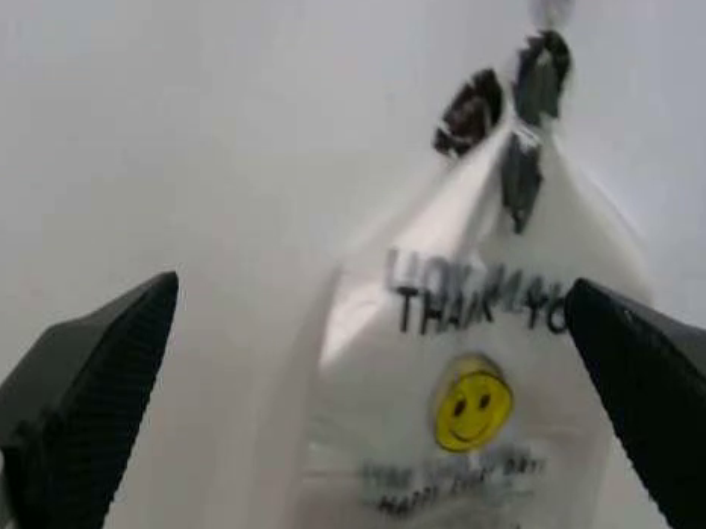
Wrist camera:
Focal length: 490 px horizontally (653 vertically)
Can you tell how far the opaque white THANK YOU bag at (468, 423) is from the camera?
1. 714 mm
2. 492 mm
2
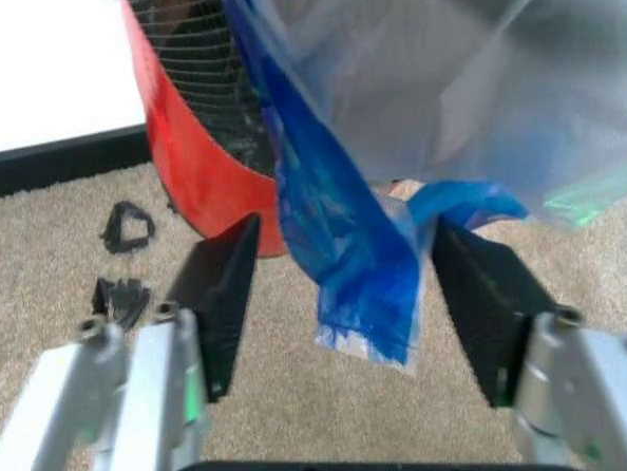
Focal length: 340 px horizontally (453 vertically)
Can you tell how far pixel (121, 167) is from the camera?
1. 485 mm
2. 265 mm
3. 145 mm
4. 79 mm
1
